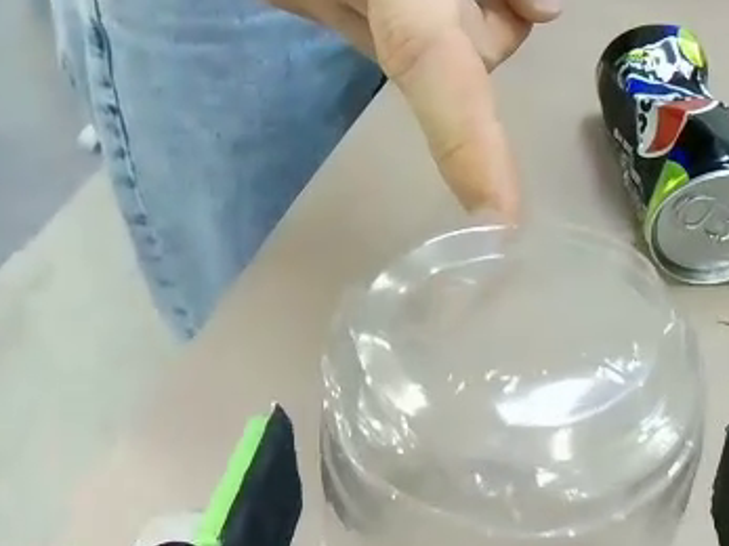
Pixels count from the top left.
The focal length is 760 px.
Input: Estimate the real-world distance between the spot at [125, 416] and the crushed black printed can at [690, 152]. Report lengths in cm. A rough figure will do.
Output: 122
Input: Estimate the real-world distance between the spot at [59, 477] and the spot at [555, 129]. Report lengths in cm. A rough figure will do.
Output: 115
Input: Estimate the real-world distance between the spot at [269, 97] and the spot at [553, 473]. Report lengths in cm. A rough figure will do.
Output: 40
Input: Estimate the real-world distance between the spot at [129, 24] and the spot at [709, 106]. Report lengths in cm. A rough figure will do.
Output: 34
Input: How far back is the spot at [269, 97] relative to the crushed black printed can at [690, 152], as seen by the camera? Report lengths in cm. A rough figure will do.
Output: 24
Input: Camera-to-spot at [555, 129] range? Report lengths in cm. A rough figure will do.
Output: 32
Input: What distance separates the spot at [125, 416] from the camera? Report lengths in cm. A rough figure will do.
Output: 130
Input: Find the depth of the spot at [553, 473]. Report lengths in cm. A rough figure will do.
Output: 11
